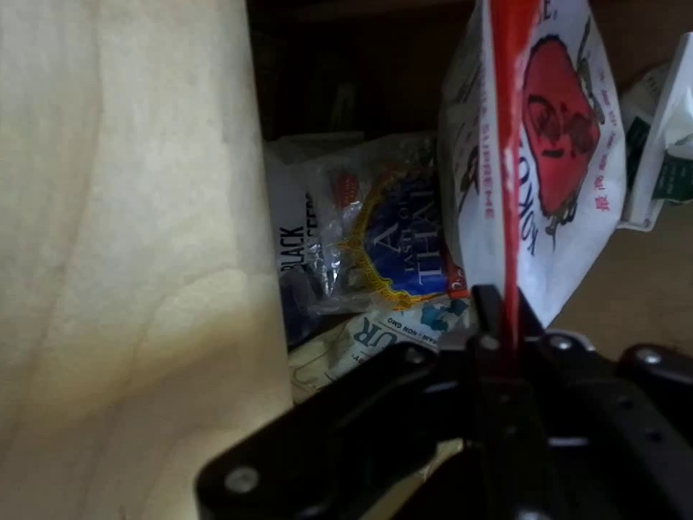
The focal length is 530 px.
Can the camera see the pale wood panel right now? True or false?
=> true
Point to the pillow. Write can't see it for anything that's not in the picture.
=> can't see it
